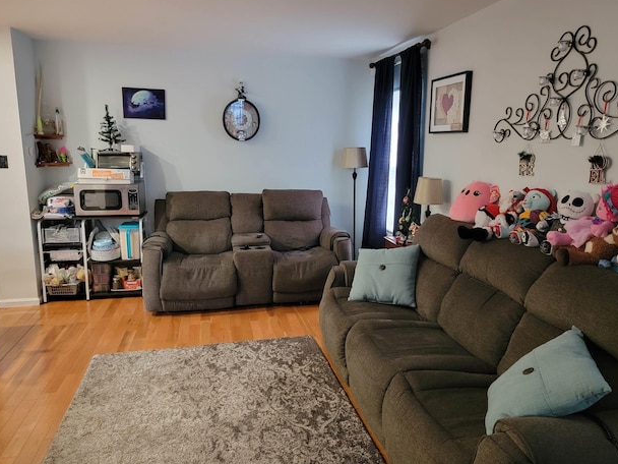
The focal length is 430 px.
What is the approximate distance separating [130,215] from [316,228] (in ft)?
5.90

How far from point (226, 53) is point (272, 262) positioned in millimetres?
2228

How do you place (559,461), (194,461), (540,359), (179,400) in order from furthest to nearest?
(179,400)
(194,461)
(540,359)
(559,461)

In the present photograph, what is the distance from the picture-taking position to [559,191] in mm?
2410

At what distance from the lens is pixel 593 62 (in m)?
2.17

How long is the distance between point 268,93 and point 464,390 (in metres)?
3.71

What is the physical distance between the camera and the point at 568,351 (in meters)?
1.54

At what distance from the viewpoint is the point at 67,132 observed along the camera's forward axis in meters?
4.28

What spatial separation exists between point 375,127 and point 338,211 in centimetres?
110

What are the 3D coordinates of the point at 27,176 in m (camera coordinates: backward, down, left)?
(-3.85, -0.49, 2.47)

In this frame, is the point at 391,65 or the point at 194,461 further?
the point at 391,65

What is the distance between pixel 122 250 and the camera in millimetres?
4159

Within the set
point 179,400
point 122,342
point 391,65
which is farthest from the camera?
point 391,65

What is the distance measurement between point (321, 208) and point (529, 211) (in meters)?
2.46

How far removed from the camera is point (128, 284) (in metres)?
4.20

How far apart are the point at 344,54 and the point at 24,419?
4000 mm

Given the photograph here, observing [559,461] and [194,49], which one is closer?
[559,461]

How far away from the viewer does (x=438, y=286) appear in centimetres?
267

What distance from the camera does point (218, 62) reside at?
4.49m

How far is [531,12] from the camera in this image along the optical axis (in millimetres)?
2554

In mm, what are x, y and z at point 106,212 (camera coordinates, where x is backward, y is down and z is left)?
(-3997, -182, 1856)

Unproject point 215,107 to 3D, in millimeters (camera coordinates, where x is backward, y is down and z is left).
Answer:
(-4569, -1309, 978)

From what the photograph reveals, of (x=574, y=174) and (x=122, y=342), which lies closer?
(x=574, y=174)
